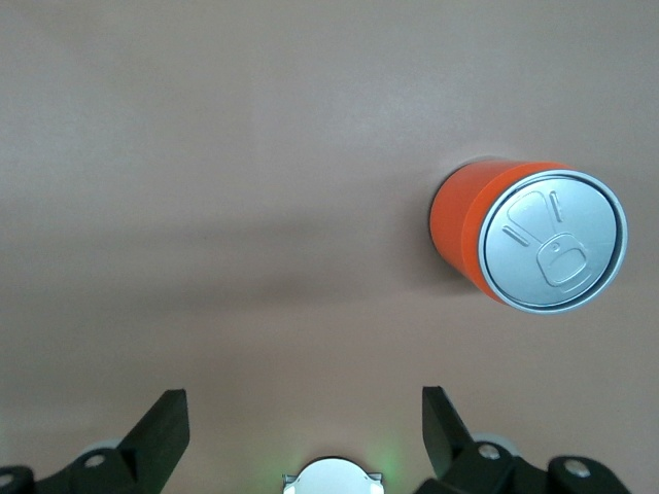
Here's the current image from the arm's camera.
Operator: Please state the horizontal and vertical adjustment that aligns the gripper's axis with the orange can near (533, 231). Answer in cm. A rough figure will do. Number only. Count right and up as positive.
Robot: 23, 5
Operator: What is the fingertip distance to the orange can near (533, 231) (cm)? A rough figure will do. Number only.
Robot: 36
